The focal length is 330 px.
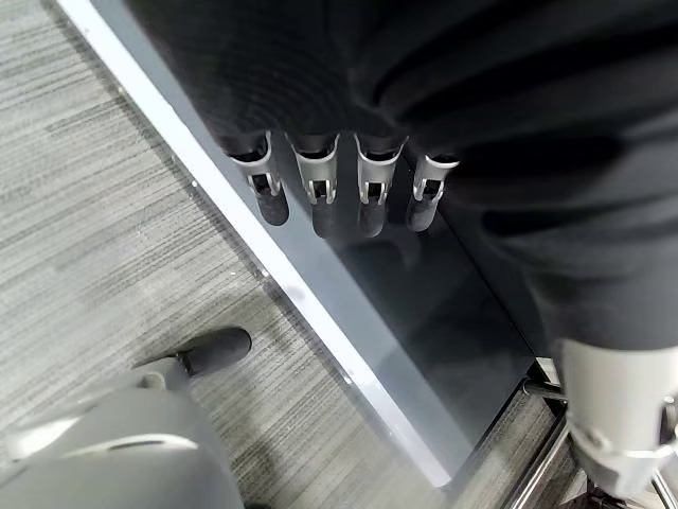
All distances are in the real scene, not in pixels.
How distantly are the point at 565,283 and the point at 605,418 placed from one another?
3.9cm

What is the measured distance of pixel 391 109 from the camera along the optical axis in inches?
2.53

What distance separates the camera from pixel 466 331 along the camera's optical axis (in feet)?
1.756

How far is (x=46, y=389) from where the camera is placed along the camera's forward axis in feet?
1.515

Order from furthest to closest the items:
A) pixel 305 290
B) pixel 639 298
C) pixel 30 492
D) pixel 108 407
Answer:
pixel 305 290
pixel 108 407
pixel 30 492
pixel 639 298

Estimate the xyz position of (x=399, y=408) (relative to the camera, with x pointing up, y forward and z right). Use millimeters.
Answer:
(-195, 479, 77)

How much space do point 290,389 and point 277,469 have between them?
0.417ft

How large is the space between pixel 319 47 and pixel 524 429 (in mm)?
851

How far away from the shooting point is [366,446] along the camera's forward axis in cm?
60.2

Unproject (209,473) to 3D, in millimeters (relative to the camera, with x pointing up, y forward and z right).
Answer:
(-68, 113, -46)

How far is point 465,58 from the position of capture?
0.050 m

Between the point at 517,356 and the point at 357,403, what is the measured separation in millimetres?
291

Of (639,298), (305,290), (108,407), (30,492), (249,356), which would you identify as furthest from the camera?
(249,356)

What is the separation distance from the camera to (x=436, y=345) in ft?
1.681

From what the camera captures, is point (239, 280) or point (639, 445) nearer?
point (639, 445)

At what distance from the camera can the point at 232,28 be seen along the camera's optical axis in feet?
0.197

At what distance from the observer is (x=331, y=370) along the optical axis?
0.593 m

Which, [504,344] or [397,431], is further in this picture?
[504,344]

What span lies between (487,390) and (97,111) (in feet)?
2.475

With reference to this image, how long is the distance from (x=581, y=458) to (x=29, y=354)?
0.627 m

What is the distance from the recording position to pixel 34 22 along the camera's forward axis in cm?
49.4

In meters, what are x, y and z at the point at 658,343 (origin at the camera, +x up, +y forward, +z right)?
(-0.014, 0.064, 0.061)

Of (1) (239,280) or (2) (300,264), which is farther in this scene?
(1) (239,280)
